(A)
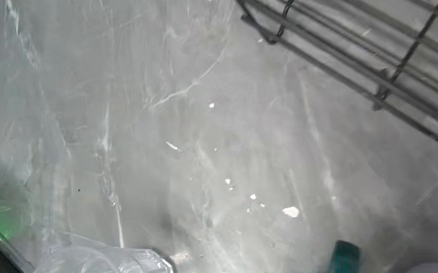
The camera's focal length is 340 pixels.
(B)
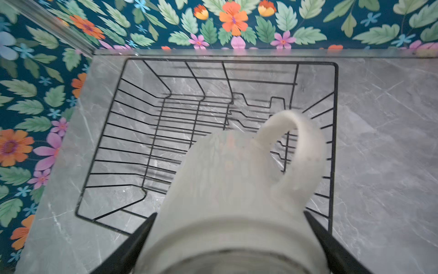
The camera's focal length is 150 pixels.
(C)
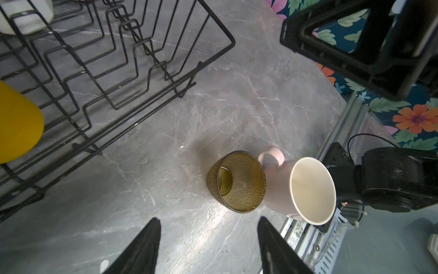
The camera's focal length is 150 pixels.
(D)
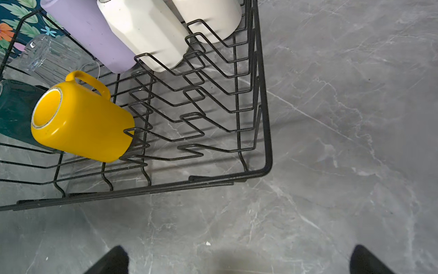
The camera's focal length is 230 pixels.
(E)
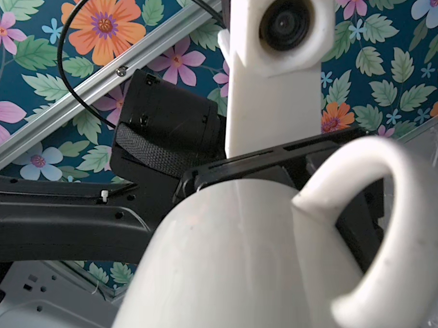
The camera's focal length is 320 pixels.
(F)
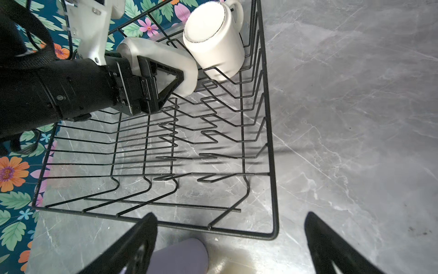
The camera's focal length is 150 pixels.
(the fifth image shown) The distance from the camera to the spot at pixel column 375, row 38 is 57.3 cm.
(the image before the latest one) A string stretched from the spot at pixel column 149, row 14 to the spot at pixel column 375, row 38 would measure 39.1 cm.
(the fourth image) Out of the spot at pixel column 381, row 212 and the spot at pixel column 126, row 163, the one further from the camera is the spot at pixel column 126, row 163.
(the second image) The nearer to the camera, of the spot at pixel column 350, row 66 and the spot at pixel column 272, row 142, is the spot at pixel column 272, row 142.
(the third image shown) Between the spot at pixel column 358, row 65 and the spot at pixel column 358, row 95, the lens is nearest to the spot at pixel column 358, row 65.
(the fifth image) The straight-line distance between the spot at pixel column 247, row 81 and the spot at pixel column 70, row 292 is 33.0 cm.
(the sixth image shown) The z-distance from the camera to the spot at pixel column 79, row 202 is 43.3 cm.
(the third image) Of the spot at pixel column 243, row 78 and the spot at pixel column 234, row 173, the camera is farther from the spot at pixel column 243, row 78.
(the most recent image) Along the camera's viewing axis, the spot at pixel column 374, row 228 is 18.8 cm out.
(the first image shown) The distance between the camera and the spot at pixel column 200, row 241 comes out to 30.5 cm.
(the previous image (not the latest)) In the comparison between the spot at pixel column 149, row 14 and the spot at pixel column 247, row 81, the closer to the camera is the spot at pixel column 247, row 81.
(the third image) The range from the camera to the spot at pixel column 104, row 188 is 21.1 cm.
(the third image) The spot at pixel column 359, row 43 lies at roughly 8.5 cm from the camera.
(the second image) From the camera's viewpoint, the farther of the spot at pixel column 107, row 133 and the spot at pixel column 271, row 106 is the spot at pixel column 107, row 133.
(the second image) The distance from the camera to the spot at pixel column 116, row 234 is 40.2 cm.
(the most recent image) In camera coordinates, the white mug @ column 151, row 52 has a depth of 20.8 cm.
